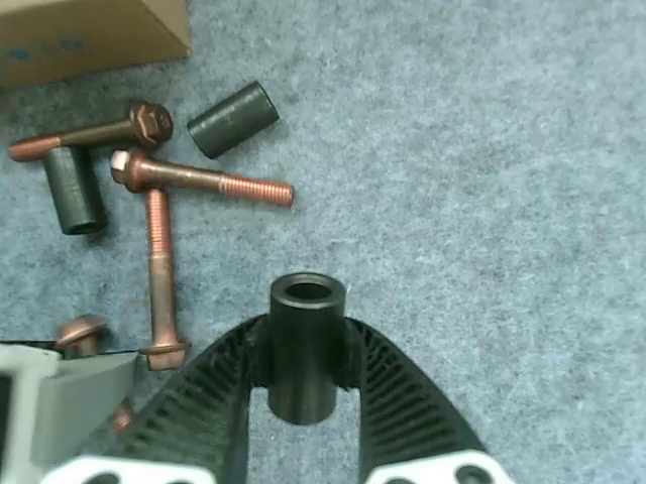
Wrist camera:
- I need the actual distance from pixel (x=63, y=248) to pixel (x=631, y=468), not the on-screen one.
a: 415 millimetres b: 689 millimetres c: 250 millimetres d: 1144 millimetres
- c
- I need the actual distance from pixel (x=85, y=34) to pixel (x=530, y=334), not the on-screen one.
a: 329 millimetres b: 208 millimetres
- b
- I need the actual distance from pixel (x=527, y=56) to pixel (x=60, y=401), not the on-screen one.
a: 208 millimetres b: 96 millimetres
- a
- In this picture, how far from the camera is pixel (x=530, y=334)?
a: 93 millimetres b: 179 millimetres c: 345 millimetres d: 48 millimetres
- b
